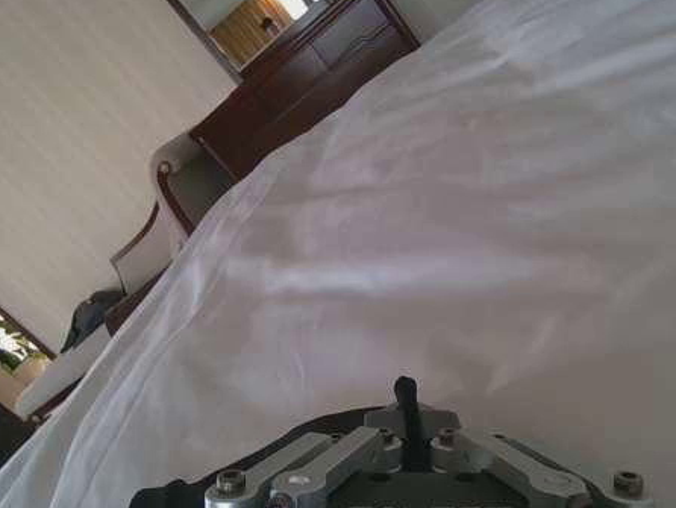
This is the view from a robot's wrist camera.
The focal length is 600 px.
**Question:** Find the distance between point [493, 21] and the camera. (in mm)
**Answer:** 824 mm

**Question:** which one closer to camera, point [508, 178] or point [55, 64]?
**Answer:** Point [508, 178]

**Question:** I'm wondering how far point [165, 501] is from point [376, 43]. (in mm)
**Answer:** 2724 mm

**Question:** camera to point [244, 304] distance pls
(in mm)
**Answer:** 508 mm

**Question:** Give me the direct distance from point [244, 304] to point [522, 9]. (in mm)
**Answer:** 491 mm

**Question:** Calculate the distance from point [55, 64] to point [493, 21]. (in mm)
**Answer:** 3266 mm

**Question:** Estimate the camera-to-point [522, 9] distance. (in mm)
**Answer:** 707 mm

